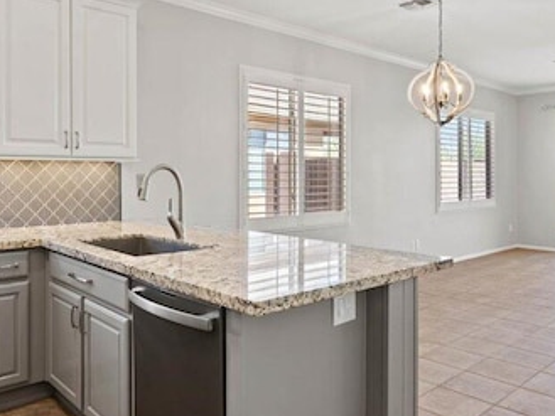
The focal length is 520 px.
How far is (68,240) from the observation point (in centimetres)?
276

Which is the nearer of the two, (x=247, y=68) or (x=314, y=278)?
(x=314, y=278)

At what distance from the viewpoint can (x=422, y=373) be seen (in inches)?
135

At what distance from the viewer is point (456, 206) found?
7.15m

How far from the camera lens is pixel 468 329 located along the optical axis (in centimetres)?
432

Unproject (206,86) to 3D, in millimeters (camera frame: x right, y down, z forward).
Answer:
(-577, -994, 4212)

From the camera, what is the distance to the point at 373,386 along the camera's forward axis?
6.53ft

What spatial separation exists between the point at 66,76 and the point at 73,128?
12.4 inches

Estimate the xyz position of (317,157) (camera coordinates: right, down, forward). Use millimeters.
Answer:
(402, -511, 5183)

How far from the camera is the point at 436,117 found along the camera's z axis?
4.07 meters

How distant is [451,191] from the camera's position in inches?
280

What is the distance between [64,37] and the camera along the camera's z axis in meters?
3.09

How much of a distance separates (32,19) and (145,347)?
209cm

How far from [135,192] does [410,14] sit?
2.79m

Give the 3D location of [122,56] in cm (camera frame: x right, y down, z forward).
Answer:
(-100, -99, 334)

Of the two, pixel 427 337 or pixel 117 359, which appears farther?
pixel 427 337

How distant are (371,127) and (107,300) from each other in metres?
4.17

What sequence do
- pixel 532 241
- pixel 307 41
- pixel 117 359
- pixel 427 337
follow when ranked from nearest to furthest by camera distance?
1. pixel 117 359
2. pixel 427 337
3. pixel 307 41
4. pixel 532 241

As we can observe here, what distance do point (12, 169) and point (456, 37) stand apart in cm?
430

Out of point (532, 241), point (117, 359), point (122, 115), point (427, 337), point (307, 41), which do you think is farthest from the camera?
point (532, 241)

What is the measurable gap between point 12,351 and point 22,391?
11.2 inches

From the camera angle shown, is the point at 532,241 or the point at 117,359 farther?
the point at 532,241

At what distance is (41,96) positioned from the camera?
3.04m
